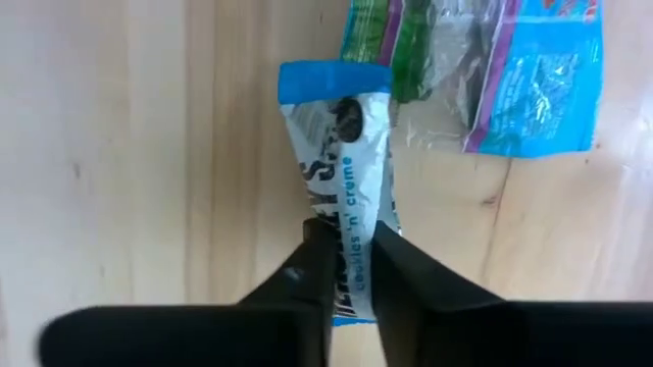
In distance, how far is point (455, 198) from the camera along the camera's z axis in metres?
0.121

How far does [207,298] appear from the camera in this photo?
4.89 inches

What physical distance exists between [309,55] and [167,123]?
5.2cm

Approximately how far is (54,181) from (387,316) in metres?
0.116

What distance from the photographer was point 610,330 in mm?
35

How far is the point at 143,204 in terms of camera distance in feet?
0.378

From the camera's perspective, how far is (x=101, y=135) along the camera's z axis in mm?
109

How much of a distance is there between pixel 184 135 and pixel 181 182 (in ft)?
0.054

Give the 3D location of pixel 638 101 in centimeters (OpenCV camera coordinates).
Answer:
(11.1, -2.8, 11.7)

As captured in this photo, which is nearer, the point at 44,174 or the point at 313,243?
the point at 313,243

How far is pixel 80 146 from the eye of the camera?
0.360 feet

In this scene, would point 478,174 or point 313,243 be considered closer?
point 313,243

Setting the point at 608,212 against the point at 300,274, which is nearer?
the point at 300,274

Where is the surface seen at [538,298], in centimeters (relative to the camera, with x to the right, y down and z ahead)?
(8.6, 4.6, 13.2)

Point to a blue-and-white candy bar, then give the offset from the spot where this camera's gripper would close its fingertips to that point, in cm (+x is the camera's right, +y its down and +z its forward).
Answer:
[342, 164], offset (-0.6, -2.3, -2.4)

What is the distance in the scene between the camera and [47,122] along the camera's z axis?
0.108 m

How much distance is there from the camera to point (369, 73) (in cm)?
8.2

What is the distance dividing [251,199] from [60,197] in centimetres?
6.5
